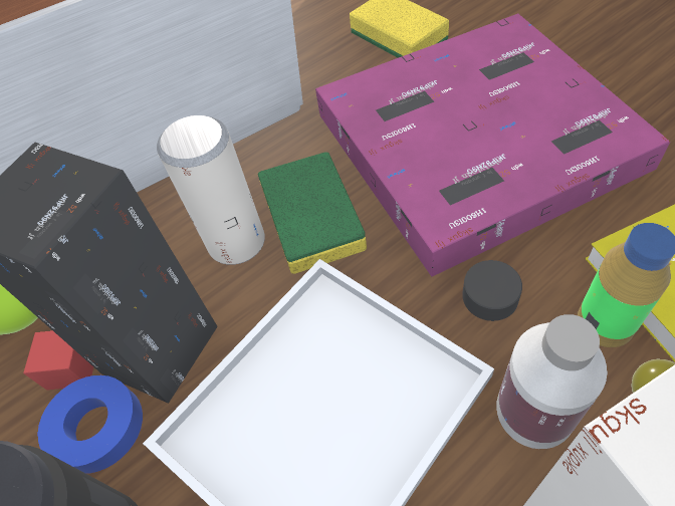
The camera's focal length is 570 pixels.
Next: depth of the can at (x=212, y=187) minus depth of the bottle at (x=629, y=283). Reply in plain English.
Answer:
The difference in camera distance, the can at (x=212, y=187) minus the bottle at (x=629, y=283), is 0.065 m.
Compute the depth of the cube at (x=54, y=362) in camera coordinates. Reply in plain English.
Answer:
The depth of the cube at (x=54, y=362) is 0.448 m.
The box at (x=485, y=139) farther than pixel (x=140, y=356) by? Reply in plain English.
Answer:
The depth gap between pixel (x=140, y=356) and the farther box at (x=485, y=139) is 0.126 m.
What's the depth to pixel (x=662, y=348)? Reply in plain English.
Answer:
Looking through the camera, pixel (x=662, y=348) is about 0.432 m away.
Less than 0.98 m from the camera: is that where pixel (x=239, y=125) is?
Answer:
Yes
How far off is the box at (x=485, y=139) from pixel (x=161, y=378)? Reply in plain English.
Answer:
Taking depth into account, pixel (x=161, y=378) and the box at (x=485, y=139) are 0.348 m apart.
